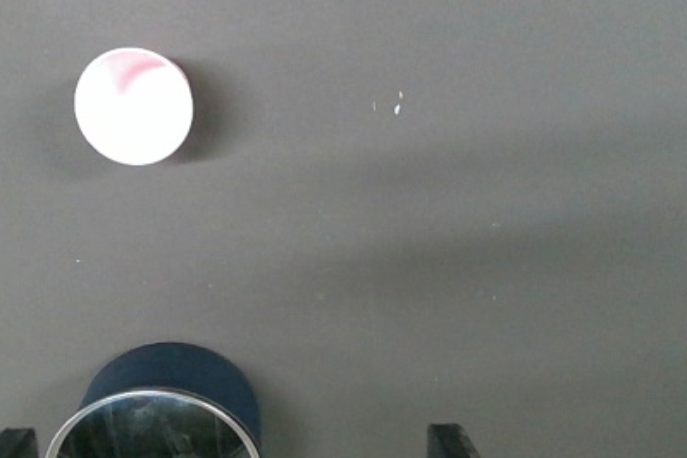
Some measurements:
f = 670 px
1. Between the pink cup at 133,109 and the small dark-blue pot at 173,426, which is further from where the shot was taken?
A. the small dark-blue pot
B. the pink cup
A. the small dark-blue pot
2. What does the pink cup at 133,109 measure across?
A. 38 mm
B. 157 mm
C. 19 mm
D. 77 mm
D. 77 mm
